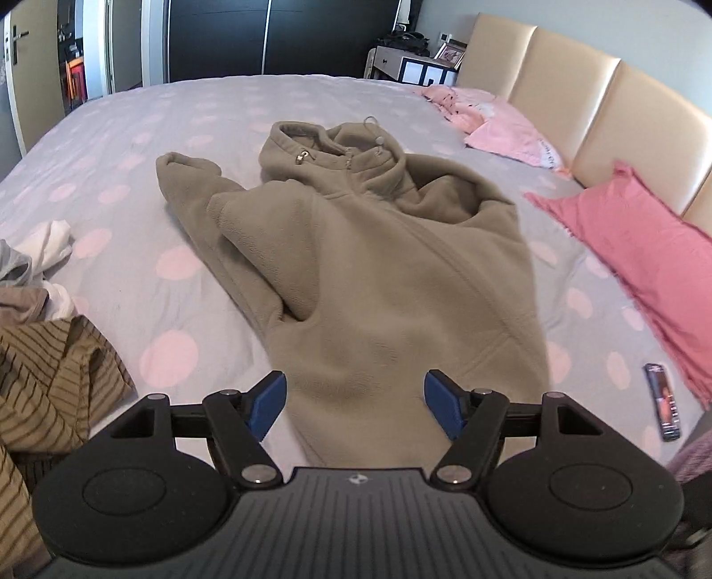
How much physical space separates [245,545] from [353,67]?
2.563 metres

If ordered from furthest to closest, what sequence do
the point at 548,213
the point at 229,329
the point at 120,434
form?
the point at 548,213 → the point at 229,329 → the point at 120,434

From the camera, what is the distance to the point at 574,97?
877 millimetres

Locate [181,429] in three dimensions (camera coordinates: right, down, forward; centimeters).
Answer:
(-5.2, 3.8, 8.3)

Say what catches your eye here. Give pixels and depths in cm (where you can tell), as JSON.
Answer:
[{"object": "bed", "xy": [133, 146], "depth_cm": 64.7}, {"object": "beige fleece pullover", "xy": [392, 267]}, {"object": "pink pillow", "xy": [632, 249], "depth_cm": 60.1}, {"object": "small dark phone", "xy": [662, 401]}, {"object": "striped brown garment", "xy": [49, 378]}]

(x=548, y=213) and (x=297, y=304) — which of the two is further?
(x=548, y=213)

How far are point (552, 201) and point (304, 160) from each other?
2.221ft

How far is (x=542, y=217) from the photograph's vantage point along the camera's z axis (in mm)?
720

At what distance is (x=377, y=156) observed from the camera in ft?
1.663

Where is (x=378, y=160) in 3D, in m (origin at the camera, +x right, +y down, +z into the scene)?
(0.030, -0.225, 0.508)

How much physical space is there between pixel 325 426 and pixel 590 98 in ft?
4.254

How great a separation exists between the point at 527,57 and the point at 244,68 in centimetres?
179.2

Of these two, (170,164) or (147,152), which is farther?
(147,152)

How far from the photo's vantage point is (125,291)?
36.8 centimetres

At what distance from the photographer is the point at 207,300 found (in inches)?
15.22

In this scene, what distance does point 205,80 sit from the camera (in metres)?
1.090

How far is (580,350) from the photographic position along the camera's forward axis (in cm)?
45.3

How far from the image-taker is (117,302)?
35.5cm
